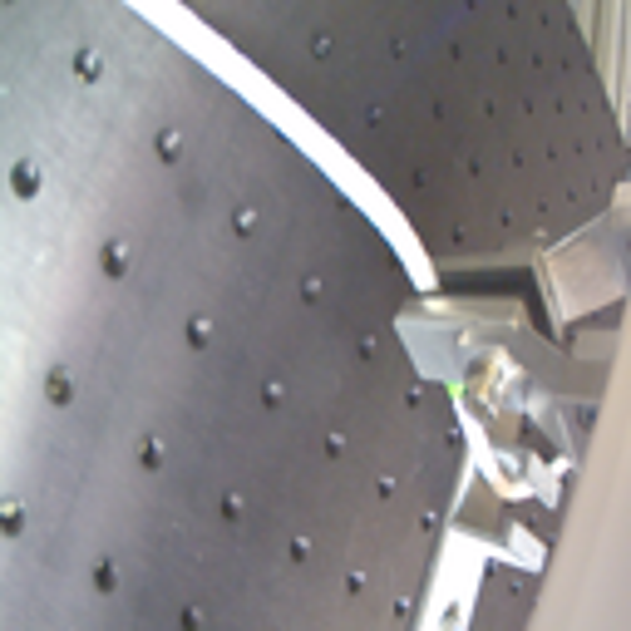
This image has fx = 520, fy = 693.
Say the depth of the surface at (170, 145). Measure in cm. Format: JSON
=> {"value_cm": 12.3}
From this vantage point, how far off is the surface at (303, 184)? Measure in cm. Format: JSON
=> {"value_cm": 14.3}
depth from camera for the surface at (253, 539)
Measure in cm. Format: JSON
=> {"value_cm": 13.3}
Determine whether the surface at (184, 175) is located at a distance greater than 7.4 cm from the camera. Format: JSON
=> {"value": true}
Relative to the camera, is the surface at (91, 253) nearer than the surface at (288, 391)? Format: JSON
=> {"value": true}
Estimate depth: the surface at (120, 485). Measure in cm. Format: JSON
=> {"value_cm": 11.3}
